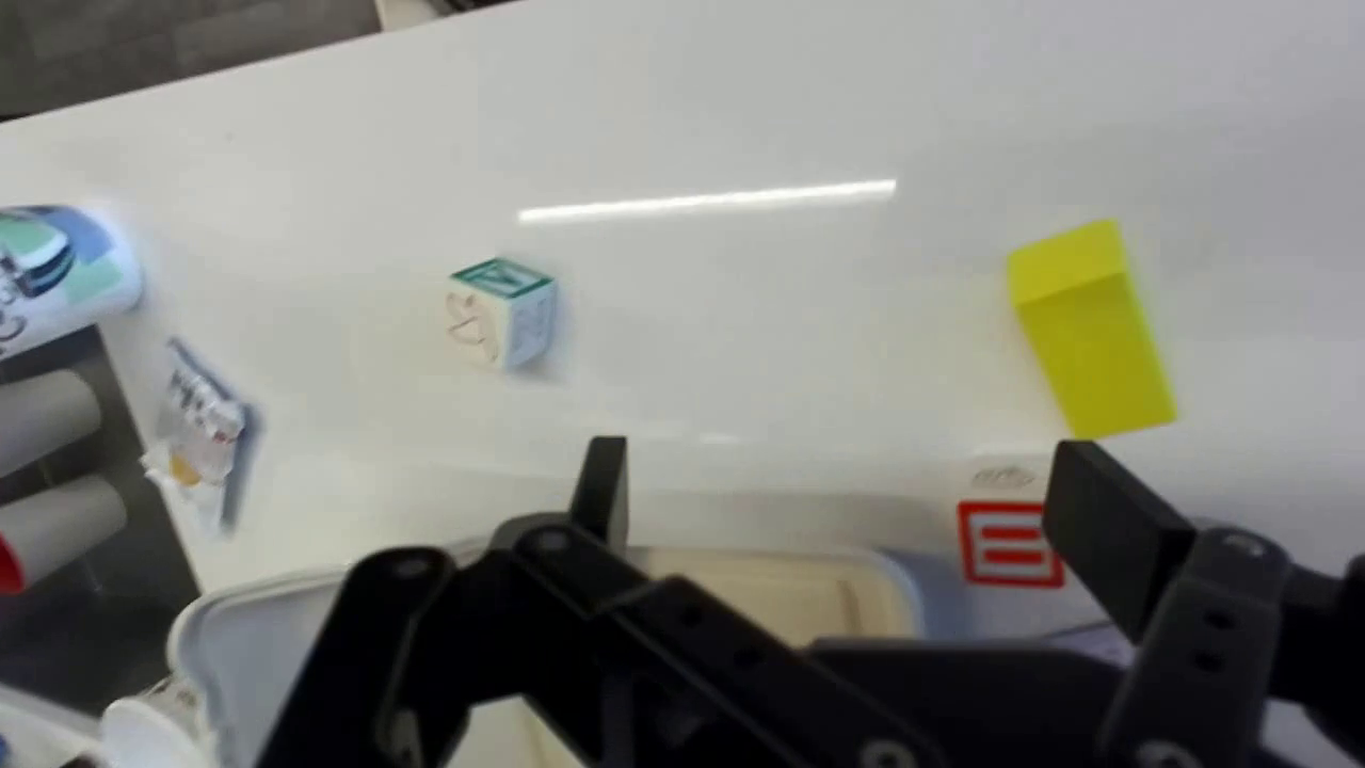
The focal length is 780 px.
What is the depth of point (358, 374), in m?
0.379
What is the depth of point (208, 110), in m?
0.356
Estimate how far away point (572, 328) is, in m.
0.314
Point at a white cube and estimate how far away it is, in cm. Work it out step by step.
Pixel: (499, 297)
Endpoints: (446, 302), (552, 324)
Size in the image = √((552 − 446)² + (324 − 302)²) = 108 px
Physical size ≈ 4.1 cm
Distance from the camera = focal length × physical size / size in the image = 780 × 4.1 / 108 = 29.6 cm
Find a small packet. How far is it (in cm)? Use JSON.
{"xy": [201, 422], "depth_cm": 43.4}
